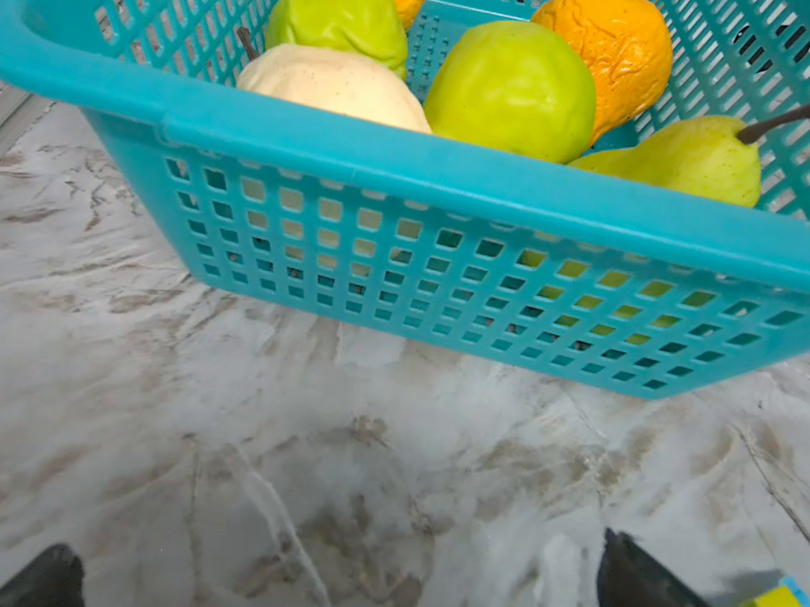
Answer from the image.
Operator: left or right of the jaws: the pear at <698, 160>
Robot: Right.
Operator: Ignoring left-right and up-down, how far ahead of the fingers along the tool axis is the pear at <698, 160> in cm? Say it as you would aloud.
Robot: Nine centimetres.
